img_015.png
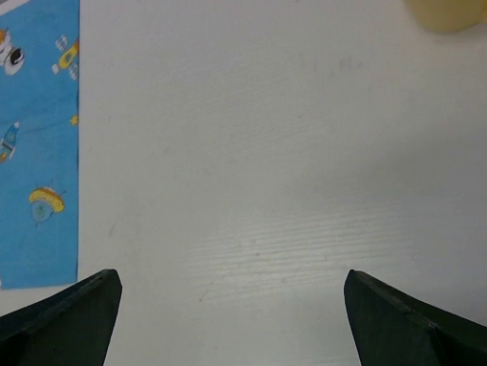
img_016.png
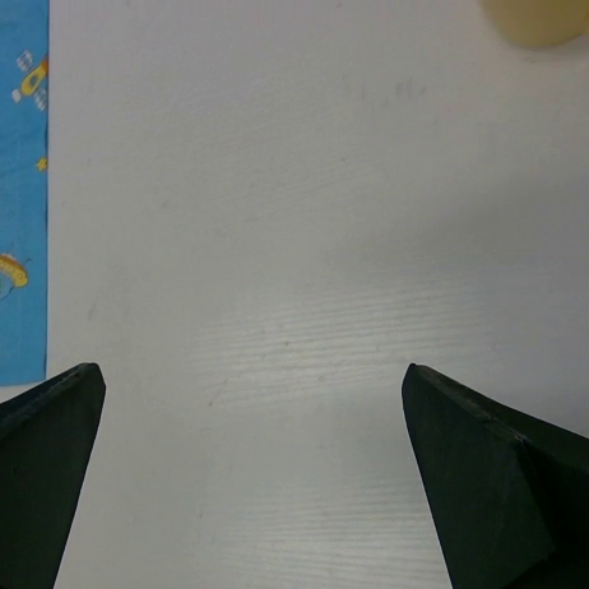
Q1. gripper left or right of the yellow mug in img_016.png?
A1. Left.

